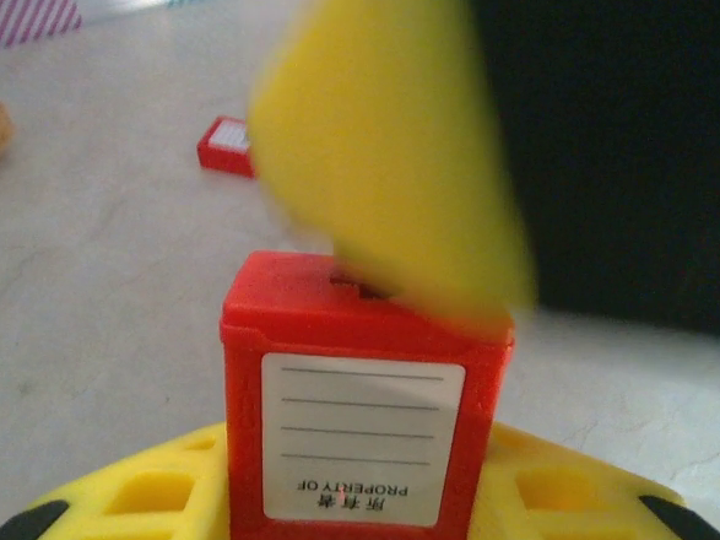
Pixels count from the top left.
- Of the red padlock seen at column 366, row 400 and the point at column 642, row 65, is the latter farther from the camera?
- Nope
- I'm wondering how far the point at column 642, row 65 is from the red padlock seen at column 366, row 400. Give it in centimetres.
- ~4.8 cm
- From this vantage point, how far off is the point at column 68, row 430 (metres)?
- ~0.222 m
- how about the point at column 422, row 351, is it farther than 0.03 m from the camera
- Yep
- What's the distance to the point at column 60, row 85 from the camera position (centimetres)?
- ~39.7 cm
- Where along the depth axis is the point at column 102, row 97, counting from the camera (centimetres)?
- ~38.9 cm
